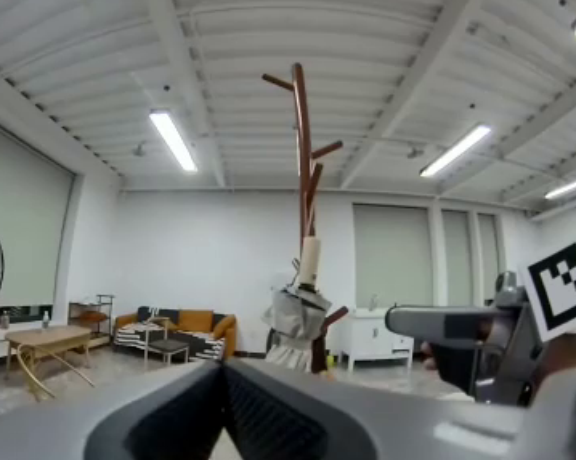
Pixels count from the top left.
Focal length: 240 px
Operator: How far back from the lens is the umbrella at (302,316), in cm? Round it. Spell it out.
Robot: Forty-one centimetres.
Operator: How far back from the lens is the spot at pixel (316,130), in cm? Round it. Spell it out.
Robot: Two hundred seventy-five centimetres.
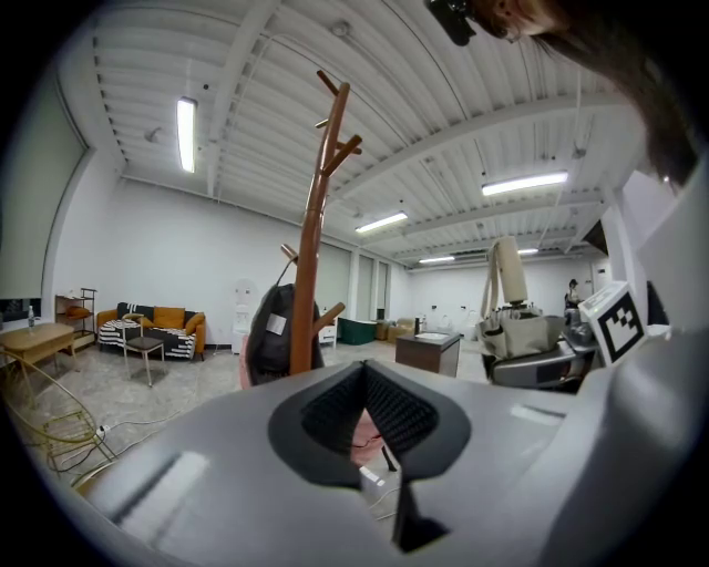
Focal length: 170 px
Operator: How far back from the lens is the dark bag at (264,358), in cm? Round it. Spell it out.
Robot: Twenty-five centimetres.
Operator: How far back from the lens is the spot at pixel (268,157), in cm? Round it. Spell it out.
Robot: One hundred seventy-six centimetres.
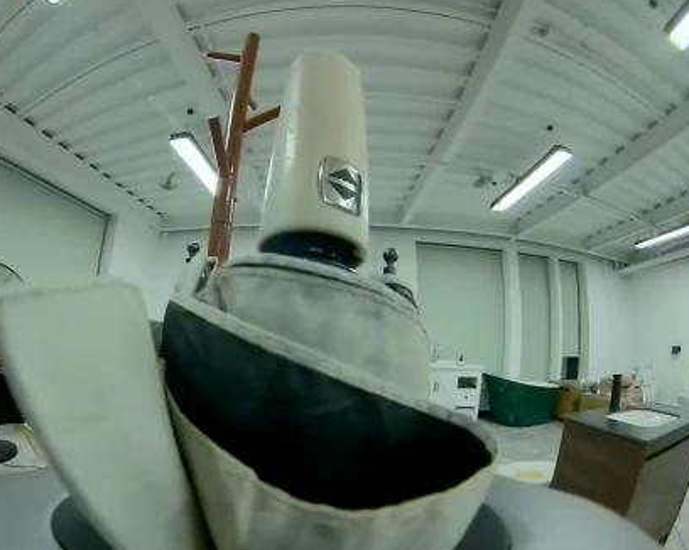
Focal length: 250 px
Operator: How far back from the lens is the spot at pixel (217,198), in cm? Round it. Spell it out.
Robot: Thirty-six centimetres.
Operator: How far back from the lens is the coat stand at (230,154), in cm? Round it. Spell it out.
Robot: Thirty-seven centimetres.
